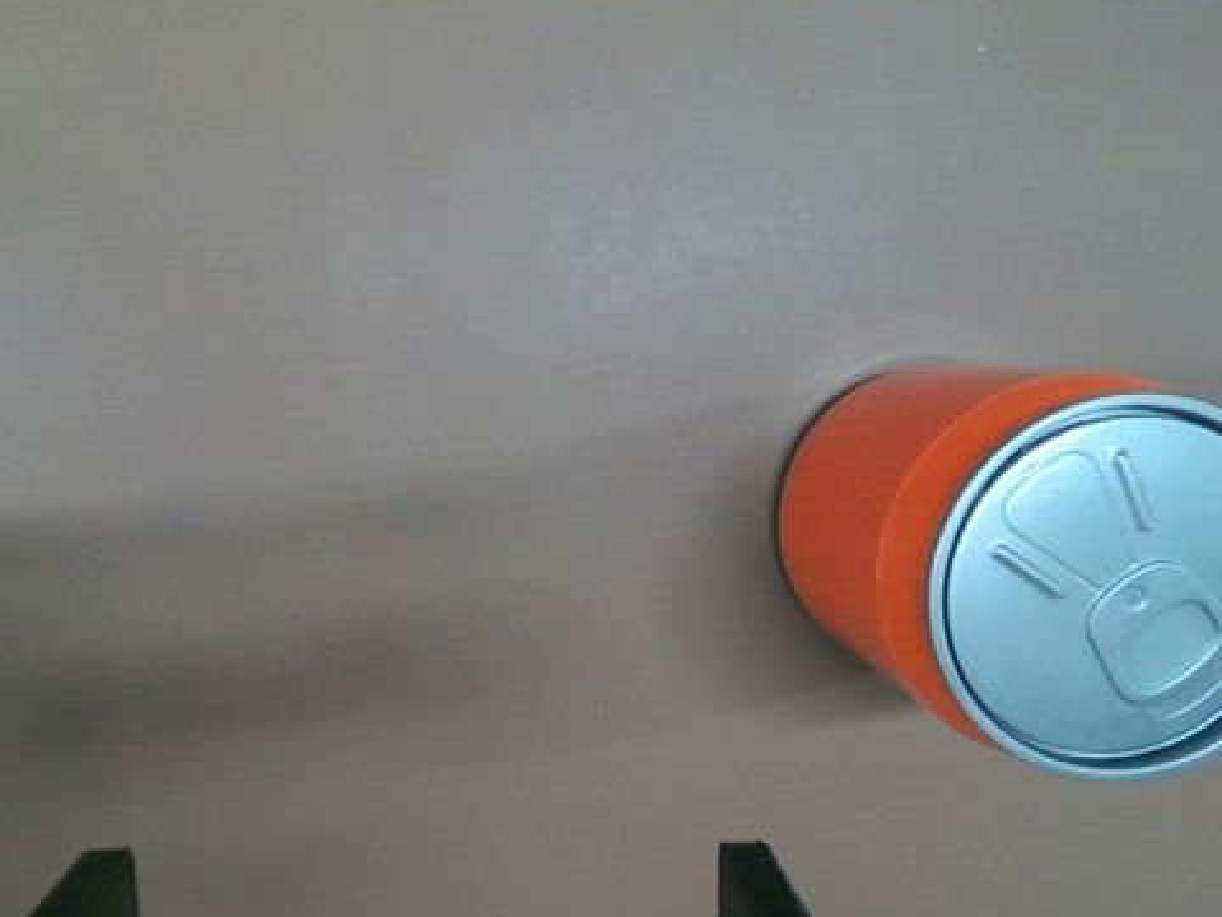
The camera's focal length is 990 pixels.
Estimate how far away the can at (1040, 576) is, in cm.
43.0
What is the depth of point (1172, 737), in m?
0.422
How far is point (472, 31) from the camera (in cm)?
56.5
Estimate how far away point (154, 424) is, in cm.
60.5
